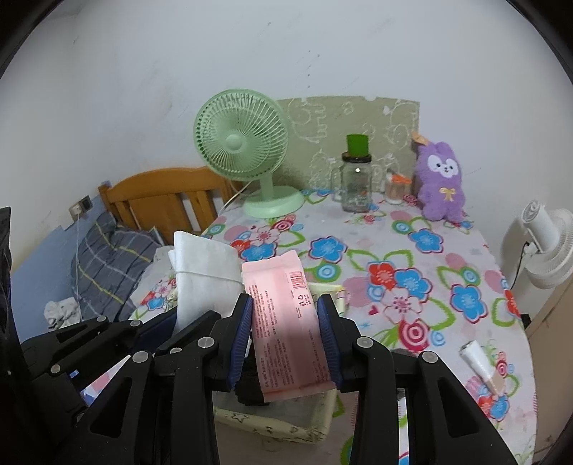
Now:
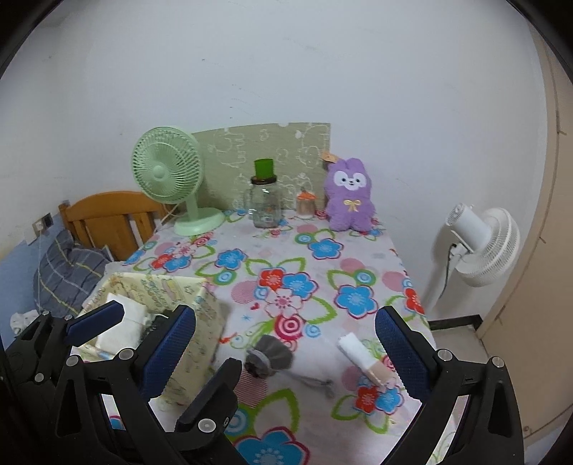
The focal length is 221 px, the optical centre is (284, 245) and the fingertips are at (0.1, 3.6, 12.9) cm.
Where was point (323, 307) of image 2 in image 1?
[442, 310]
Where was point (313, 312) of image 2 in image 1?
[433, 316]
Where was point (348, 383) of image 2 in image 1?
[471, 393]
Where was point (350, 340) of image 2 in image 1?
[475, 348]
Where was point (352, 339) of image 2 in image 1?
[476, 347]
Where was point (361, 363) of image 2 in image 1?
[484, 373]
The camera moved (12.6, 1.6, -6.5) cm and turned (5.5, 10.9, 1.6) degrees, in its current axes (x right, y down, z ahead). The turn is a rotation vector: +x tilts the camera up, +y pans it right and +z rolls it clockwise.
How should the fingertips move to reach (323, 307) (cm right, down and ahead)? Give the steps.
Match in image 1: (442, 310)
Lens distortion: too large to triangulate
Depth by eye ≈ 36.1 cm
Right of the camera ≈ 6.7 cm
Down from the camera ≈ 10.6 cm
Offset = (right, down, depth) − fingertips = (6.7, 10.6, 36.1) − (0.1, 3.6, 12.9) = (6.6, 7.0, 23.2) cm
Would the fingertips close on that exact spot? no
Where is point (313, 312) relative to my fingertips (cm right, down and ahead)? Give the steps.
Match in image 1: (433, 316)
Lens distortion: too large to triangulate
Depth by eye ≈ 35.2 cm
Right of the camera ≈ 4.7 cm
Down from the camera ≈ 11.1 cm
Offset = (right, down, depth) − fingertips = (4.7, 11.1, 35.2) − (0.1, 3.6, 12.9) = (4.6, 7.5, 22.3) cm
Would the fingertips close on that exact spot? no
